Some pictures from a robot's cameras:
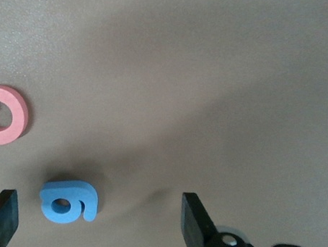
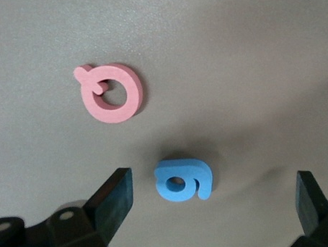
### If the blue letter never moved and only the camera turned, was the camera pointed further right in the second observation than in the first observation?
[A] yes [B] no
[B] no

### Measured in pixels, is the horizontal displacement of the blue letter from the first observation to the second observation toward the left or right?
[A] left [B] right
[B] right

